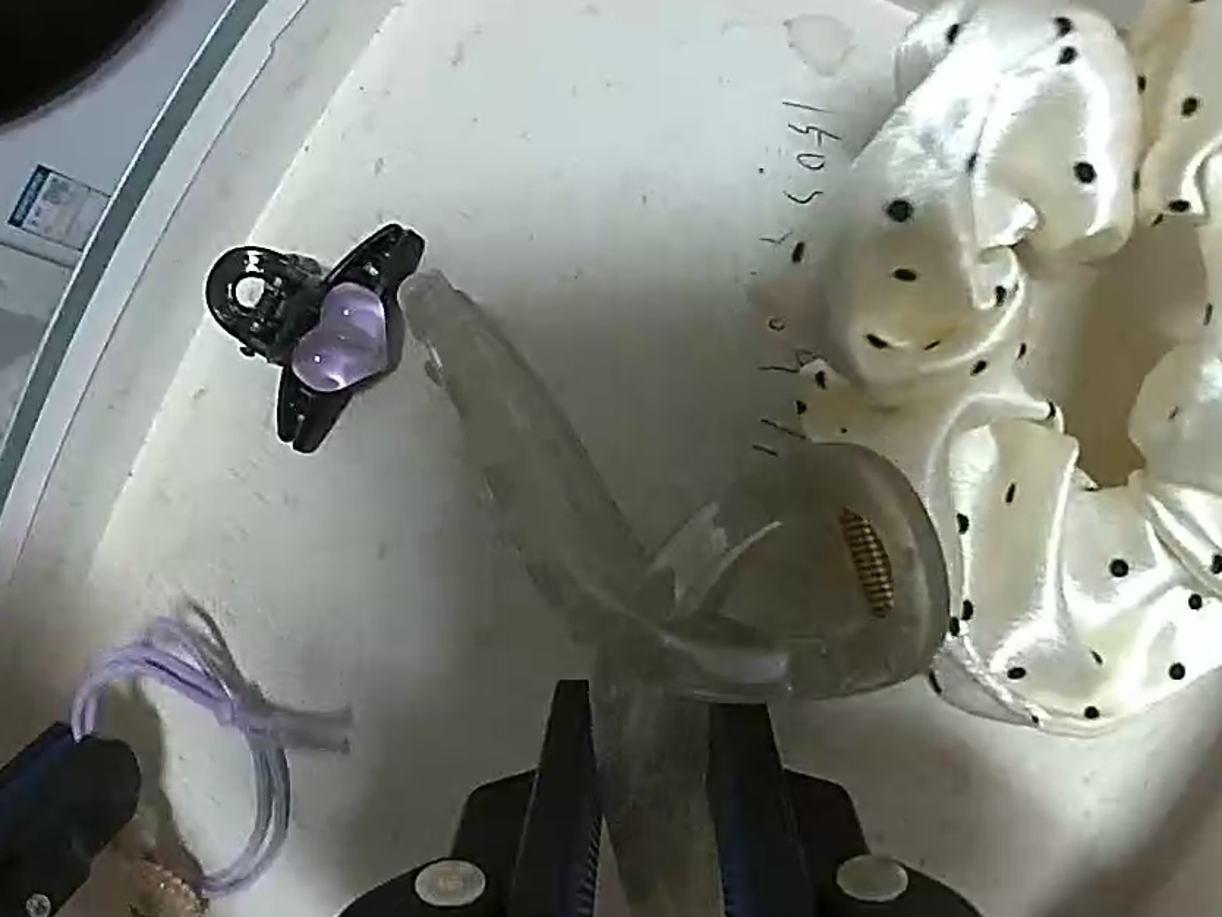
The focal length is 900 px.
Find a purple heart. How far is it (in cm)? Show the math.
Location: (342, 353)
Edge pixels: (319, 391), (379, 295)
Apparent span = √((379 - 319)² + (391 - 295)²) = 113 px
True span ≈ 1.9 cm
Distance from the camera = focal length × true span / apparent span = 900 × 1.9 / 113 = 15.1 cm
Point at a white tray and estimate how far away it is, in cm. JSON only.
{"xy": [553, 30], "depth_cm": 15.4}
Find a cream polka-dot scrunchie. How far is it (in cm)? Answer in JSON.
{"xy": [1049, 135], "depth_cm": 8.2}
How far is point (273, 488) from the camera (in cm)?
16.1
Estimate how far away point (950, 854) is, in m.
0.122
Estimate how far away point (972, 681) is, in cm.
10.4
